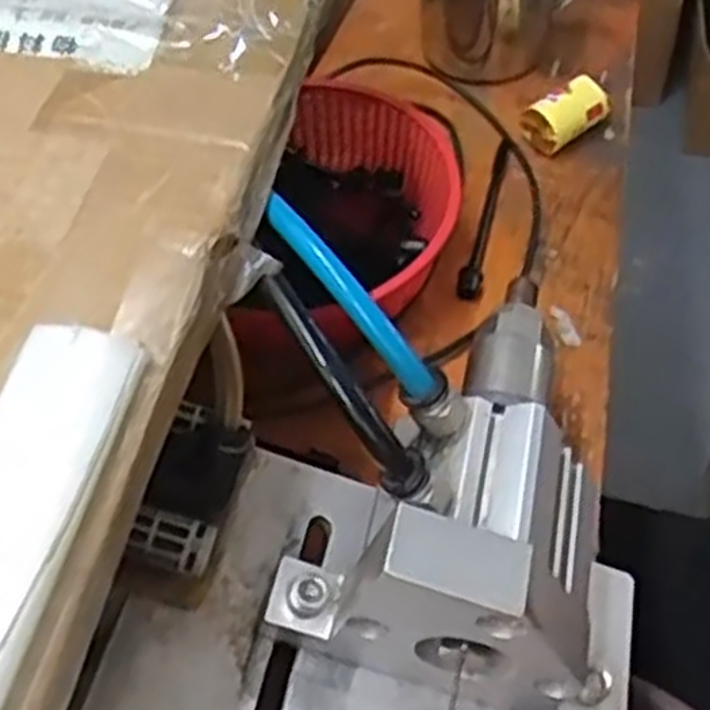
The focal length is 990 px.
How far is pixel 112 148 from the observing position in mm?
283

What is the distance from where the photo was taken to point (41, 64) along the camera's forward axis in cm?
30.4

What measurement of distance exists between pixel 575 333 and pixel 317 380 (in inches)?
4.35

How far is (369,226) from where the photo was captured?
429 mm

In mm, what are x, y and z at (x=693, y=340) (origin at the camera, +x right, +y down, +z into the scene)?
(477, -21, 1374)

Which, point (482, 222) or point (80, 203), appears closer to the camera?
point (80, 203)

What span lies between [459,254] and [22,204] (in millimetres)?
211

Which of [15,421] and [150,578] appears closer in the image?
[15,421]

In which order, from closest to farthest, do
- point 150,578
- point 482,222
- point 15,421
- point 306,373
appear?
point 15,421 < point 150,578 < point 306,373 < point 482,222

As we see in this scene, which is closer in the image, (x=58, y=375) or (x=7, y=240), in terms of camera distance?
(x=58, y=375)

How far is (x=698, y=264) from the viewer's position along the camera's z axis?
139.0 centimetres

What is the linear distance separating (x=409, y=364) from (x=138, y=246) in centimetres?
7.9

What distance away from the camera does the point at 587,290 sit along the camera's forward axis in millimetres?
426

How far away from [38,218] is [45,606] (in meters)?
0.108

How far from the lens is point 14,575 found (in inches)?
7.99

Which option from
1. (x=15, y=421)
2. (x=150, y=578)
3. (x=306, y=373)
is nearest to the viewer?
(x=15, y=421)

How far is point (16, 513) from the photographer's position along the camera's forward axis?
20.8 cm

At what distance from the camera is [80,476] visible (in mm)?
215

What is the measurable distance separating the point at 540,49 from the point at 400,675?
0.355 meters

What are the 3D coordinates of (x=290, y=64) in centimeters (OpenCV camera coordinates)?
(-2.0, -9.1, 30.6)

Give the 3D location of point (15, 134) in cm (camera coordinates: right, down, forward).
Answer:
(-9.7, -6.3, 28.7)

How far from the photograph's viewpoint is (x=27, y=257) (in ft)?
0.850

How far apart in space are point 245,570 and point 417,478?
2.94 inches
